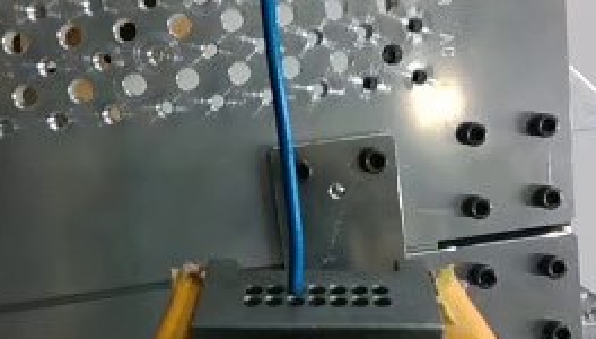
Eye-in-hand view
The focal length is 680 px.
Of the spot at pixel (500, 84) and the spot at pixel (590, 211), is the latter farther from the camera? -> yes
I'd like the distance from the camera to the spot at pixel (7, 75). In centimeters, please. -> 25.4 centimetres
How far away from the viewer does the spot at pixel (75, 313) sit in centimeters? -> 26.8 centimetres
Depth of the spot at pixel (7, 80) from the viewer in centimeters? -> 25.5 centimetres
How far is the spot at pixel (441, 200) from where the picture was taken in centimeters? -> 27.8 centimetres
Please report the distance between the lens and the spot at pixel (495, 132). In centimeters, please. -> 27.6 centimetres
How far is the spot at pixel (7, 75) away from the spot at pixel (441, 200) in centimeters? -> 17.4 centimetres
